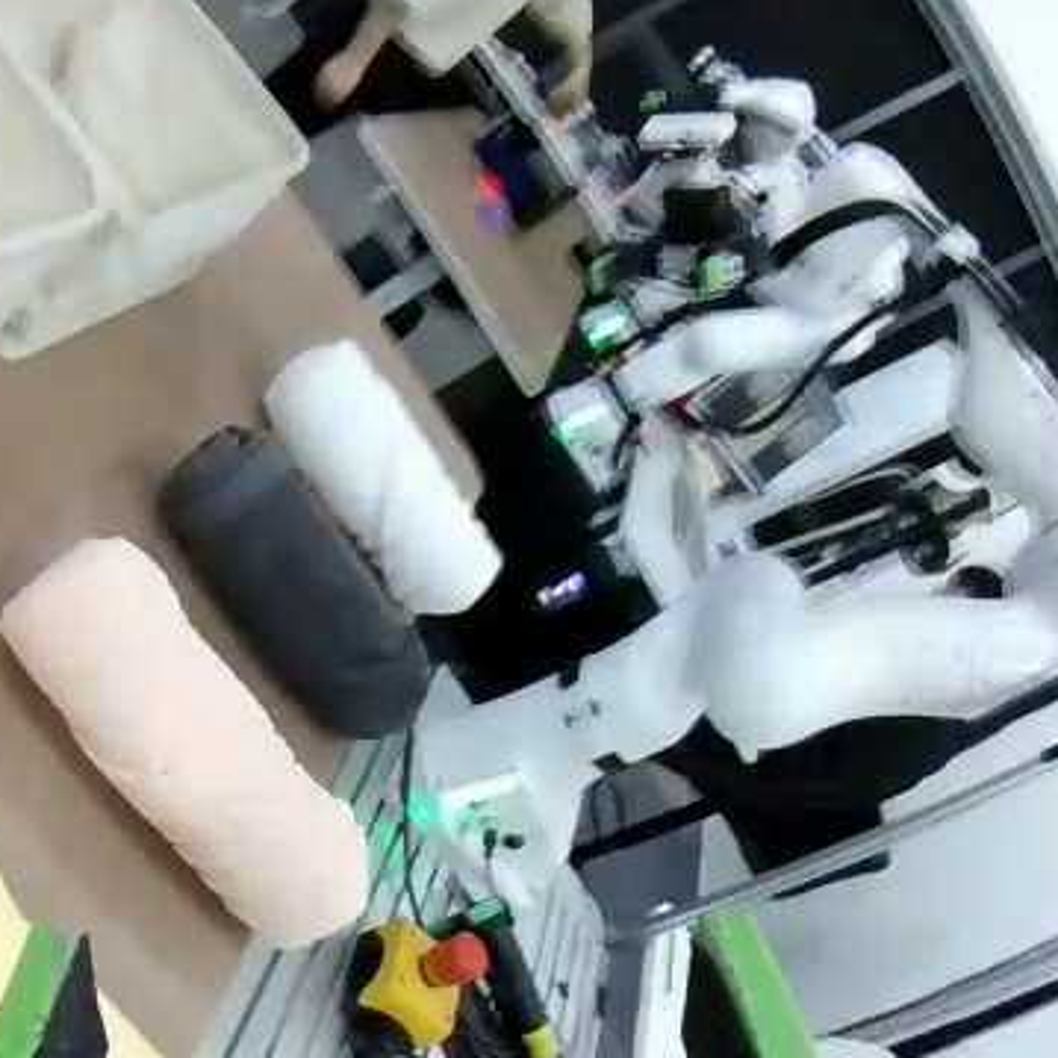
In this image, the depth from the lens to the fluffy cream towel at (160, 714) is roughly 46.0 centimeters.
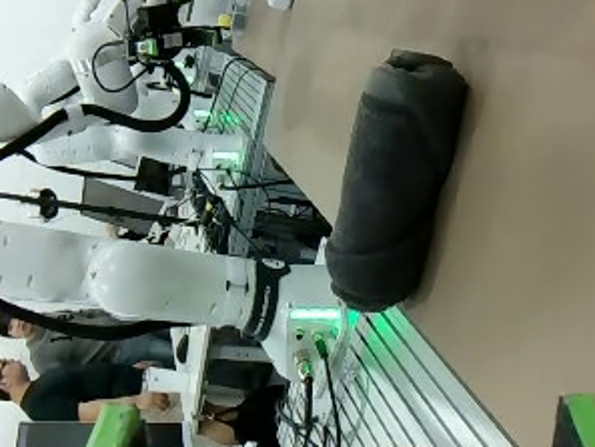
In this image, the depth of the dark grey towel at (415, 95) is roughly 53.1 centimeters.
